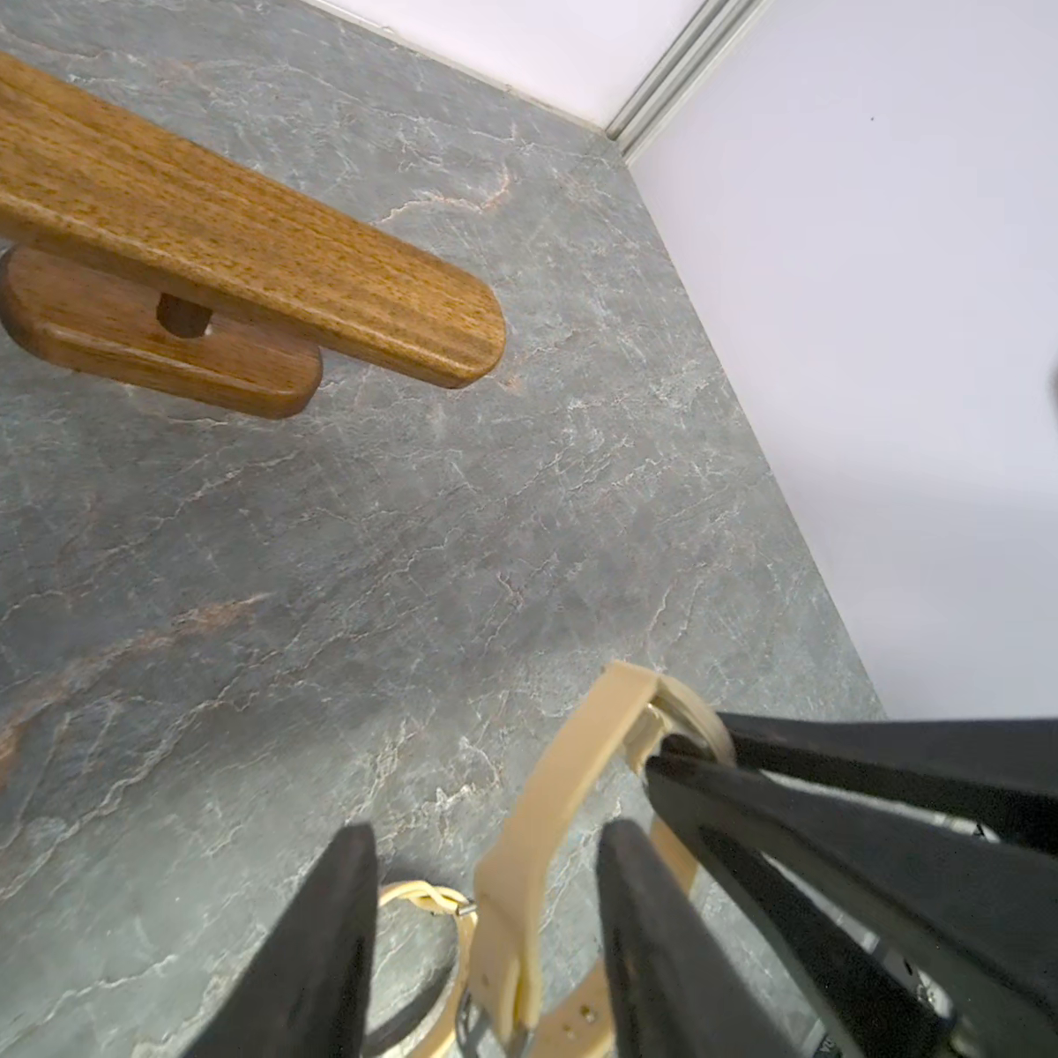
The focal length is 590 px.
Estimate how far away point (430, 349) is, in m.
0.256
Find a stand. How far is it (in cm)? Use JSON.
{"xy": [82, 175], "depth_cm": 18.9}
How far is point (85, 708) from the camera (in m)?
0.205
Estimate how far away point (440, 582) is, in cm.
30.8
